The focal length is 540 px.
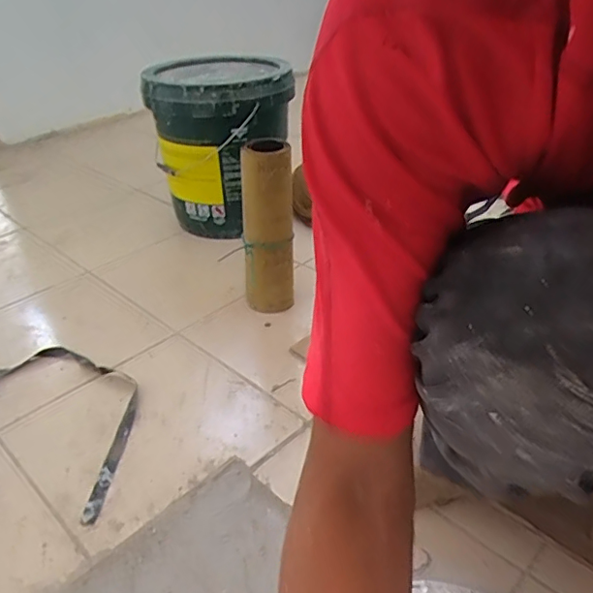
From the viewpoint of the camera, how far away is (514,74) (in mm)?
220

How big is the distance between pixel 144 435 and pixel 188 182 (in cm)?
58.3

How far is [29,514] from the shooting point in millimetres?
630

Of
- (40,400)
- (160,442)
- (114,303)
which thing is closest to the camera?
(160,442)

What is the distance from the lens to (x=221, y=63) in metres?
1.144

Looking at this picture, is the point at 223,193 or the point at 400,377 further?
the point at 223,193

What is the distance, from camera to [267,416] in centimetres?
74.1

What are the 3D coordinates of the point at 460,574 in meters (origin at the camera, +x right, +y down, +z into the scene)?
(0.172, 0.291, 0.568)

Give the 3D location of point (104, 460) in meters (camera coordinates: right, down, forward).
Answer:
(-0.246, 0.210, 0.694)

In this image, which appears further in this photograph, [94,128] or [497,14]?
[94,128]

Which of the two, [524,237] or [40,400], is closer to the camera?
[524,237]

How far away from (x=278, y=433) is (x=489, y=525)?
0.901ft

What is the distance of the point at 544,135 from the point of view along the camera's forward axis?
0.762 ft

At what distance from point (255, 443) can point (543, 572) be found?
0.352 m

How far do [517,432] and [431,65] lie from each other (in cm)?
15.3

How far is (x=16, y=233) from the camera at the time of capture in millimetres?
1306

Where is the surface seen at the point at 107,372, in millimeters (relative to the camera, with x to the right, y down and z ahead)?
(-293, 117, 838)

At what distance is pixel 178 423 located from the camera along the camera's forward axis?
0.736 meters

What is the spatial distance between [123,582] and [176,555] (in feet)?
0.188

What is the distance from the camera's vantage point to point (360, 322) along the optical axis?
0.274 m

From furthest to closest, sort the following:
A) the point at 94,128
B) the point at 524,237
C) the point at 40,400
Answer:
1. the point at 94,128
2. the point at 40,400
3. the point at 524,237

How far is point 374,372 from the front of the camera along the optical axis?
27.9cm
